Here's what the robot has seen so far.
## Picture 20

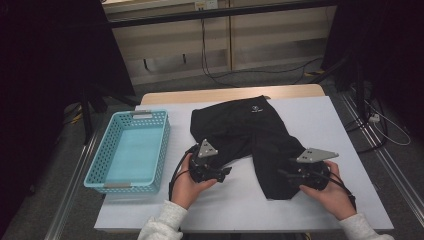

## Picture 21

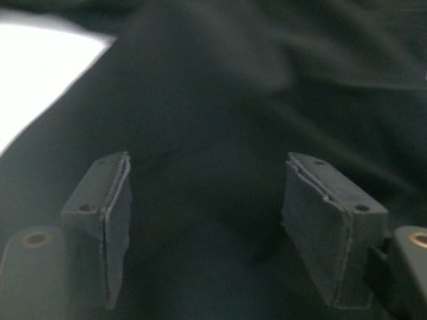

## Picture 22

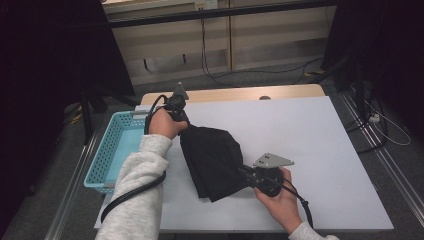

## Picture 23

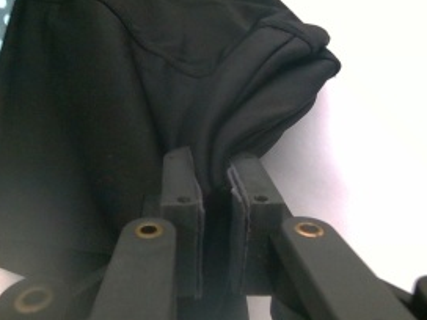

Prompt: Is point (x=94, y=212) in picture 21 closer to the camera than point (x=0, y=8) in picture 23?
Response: yes

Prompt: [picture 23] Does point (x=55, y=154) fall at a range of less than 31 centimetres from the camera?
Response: yes

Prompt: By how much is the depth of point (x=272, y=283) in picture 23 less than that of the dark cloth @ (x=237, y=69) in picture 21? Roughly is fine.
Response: 9 centimetres

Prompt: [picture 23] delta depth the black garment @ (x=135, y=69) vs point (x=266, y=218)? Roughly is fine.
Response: about 8 centimetres

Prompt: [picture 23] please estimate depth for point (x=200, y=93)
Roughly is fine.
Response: about 15 centimetres

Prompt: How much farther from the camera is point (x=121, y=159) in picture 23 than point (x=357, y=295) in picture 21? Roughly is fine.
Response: 7 centimetres

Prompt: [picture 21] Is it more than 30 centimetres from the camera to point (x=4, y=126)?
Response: no

